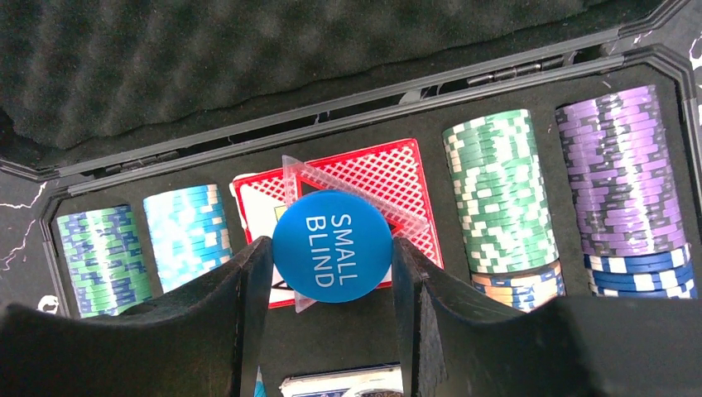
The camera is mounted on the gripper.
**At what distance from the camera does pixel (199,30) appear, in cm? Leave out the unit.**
16.2

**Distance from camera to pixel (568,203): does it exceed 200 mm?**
nope

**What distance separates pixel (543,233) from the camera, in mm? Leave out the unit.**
151

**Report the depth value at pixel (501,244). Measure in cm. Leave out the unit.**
15.2

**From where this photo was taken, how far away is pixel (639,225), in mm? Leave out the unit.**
145

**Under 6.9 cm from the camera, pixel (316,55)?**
nope

